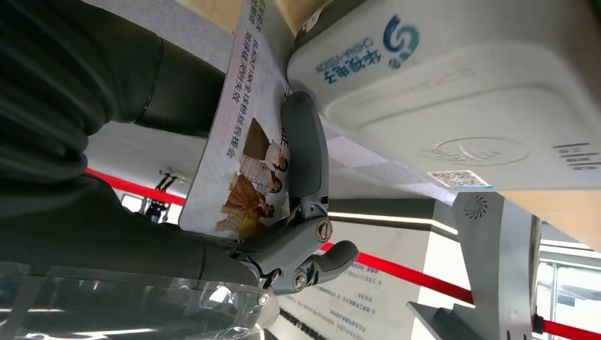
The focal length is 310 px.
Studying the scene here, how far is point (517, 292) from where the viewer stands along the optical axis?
1.030m

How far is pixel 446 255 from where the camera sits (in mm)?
2988

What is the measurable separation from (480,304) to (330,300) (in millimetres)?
2821

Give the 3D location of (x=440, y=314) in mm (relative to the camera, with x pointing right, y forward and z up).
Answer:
(491, 1059, -492)

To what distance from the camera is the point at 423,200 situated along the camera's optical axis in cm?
310.6

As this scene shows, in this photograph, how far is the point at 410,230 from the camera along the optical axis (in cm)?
307.4

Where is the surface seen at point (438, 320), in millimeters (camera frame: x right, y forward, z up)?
(469, 1026, -498)

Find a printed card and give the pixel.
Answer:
[241,141]

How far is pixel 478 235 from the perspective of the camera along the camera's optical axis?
3.544ft

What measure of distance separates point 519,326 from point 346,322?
2.566m

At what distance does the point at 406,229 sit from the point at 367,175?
2.559 feet

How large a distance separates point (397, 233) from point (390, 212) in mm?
268

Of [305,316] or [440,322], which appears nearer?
[440,322]

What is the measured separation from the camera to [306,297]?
3.952 metres

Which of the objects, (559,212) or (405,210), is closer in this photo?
(559,212)

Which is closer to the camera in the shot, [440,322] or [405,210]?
[440,322]

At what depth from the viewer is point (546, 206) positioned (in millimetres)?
232

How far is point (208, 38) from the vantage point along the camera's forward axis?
54.44 inches

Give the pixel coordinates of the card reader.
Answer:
[453, 92]
